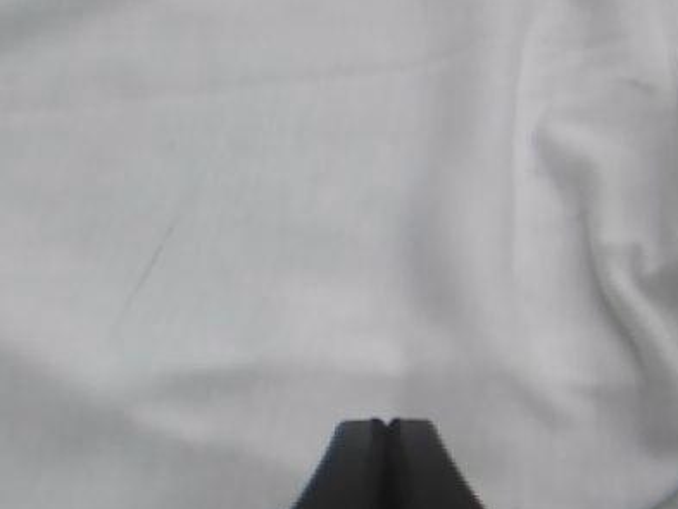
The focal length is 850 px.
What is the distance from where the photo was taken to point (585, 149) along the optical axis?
18.5 cm

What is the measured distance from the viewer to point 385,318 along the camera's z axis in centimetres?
17.4

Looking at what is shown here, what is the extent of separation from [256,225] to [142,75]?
0.166 feet

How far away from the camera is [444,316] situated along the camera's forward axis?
17.2 centimetres

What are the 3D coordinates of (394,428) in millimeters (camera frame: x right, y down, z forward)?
(7, 23, 114)

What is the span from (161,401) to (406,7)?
0.110 metres

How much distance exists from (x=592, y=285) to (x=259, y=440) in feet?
0.238

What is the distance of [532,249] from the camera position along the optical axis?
17.6cm

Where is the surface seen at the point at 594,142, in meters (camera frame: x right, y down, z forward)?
(0.056, -0.025, 0.186)

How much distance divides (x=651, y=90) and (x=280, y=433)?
110mm

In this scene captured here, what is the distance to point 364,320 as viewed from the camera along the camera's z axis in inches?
6.87

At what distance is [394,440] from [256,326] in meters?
0.071

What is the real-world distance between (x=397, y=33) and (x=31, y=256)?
0.098 meters

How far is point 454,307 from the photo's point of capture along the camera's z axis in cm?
17.2

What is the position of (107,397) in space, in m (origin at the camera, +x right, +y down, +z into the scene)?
(-0.046, 0.029, 0.172)

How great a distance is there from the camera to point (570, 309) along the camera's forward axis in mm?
168

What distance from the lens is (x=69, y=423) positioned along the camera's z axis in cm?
17.1

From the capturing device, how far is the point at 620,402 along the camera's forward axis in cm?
15.6
